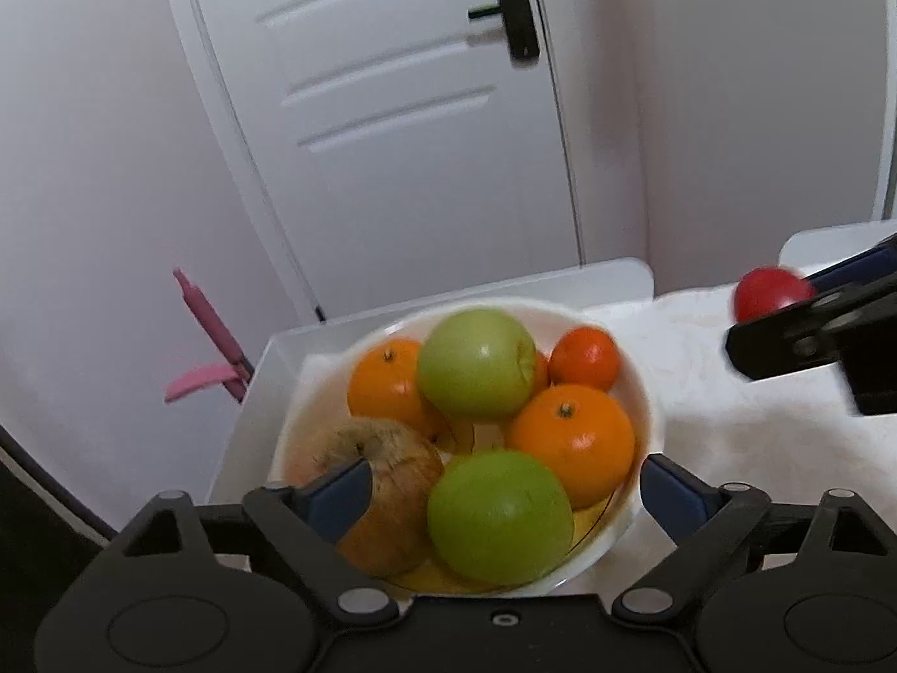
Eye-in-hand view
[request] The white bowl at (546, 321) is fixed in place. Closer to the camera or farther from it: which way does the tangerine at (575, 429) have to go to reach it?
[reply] farther
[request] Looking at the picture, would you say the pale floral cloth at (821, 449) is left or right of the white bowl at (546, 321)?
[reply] right
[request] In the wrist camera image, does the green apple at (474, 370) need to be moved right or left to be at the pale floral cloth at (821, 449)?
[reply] right
